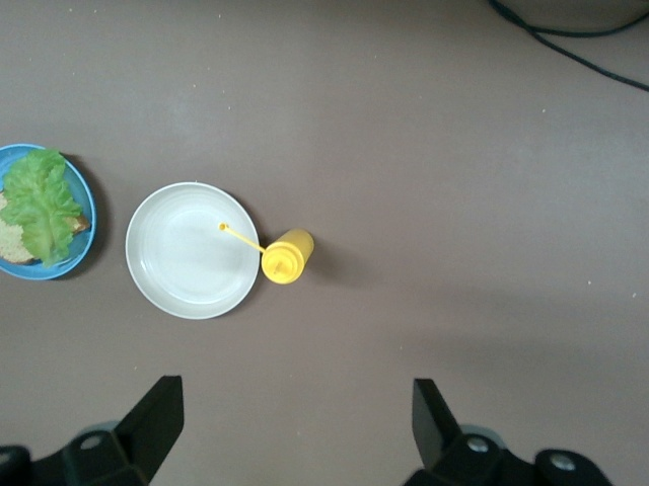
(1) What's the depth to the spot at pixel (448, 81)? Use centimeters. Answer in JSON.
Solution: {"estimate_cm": 52.9}
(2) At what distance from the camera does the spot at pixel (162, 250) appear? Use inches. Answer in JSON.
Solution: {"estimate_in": 22.9}
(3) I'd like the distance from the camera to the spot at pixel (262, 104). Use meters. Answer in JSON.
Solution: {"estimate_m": 0.549}
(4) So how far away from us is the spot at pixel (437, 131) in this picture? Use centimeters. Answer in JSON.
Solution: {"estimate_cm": 53.8}
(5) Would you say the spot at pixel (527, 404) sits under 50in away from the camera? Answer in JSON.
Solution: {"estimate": true}
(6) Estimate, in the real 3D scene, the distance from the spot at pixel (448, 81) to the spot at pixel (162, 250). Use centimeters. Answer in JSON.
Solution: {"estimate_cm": 47.3}
